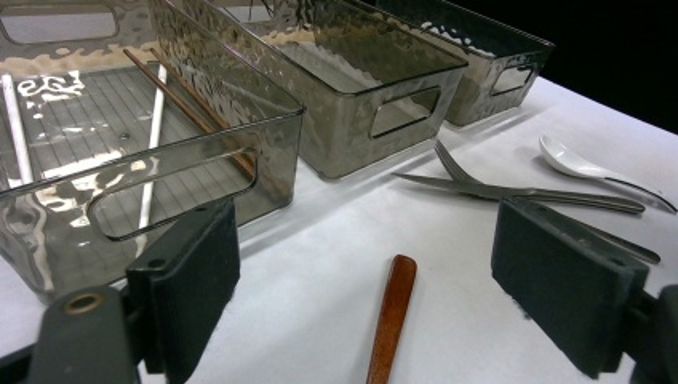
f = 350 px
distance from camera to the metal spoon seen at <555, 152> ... 13.1 in.
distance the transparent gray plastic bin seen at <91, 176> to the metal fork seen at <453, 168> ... 9.9 in.
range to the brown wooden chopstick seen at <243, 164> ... 10.3 in.
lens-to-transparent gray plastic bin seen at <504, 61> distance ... 13.1 in.
